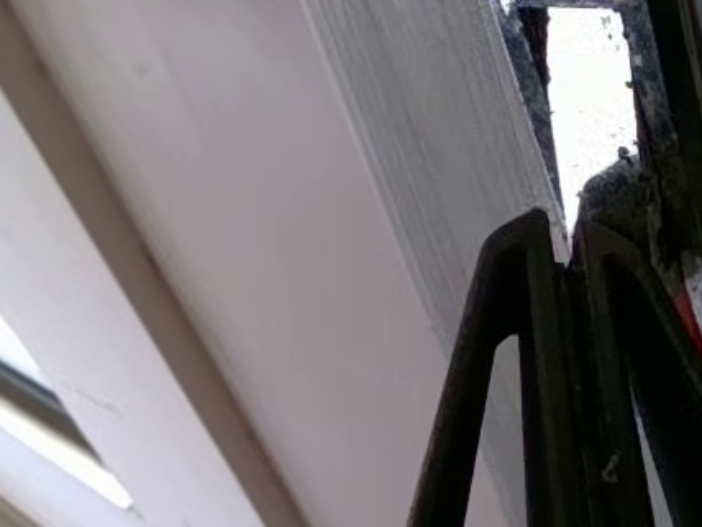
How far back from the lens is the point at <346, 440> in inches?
Approx. 32.6 in.
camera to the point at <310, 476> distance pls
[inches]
Approx. 37.3 in.
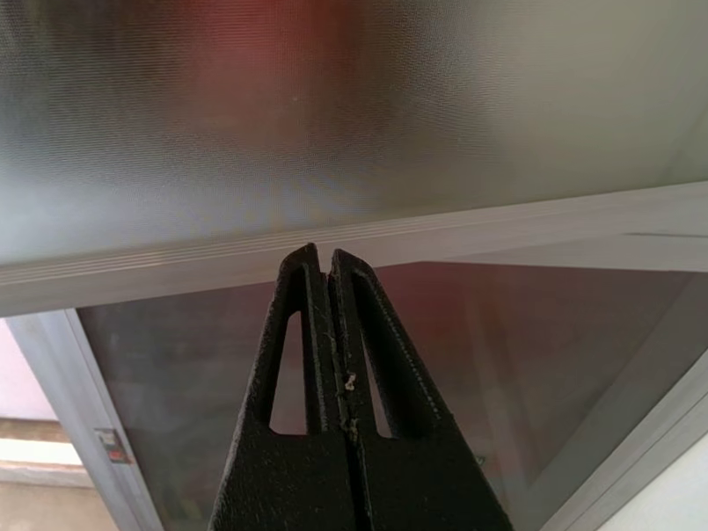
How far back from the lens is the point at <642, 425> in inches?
Approx. 24.4 in.
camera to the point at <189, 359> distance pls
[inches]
Approx. 20.4 in.
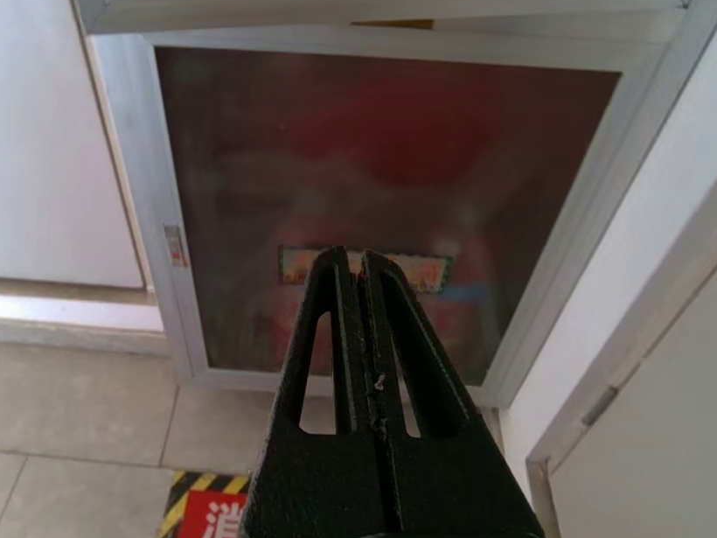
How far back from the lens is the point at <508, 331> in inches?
Approx. 40.3 in.
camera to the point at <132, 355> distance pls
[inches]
Approx. 54.0 in.
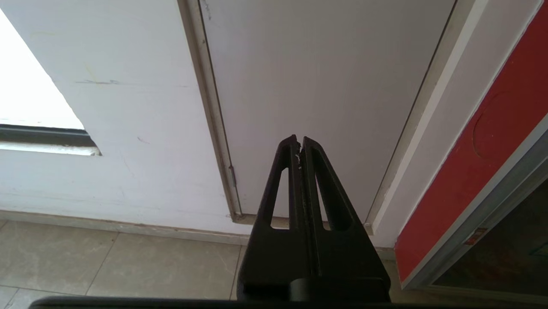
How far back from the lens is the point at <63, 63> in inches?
Approx. 26.4 in.
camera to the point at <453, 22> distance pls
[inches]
Approx. 21.0 in.
